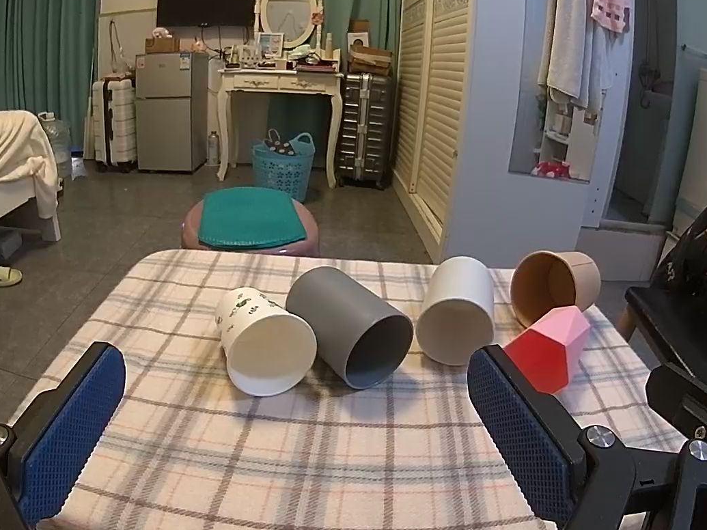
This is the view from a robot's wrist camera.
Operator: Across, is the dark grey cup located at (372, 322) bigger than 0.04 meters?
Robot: Yes
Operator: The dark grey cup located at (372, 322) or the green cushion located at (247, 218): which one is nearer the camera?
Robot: The dark grey cup
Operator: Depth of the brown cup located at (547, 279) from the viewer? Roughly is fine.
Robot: Roughly 0.44 meters
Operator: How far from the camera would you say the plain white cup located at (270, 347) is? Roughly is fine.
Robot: Roughly 0.30 meters
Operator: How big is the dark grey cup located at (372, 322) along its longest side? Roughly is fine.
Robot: Roughly 0.11 meters
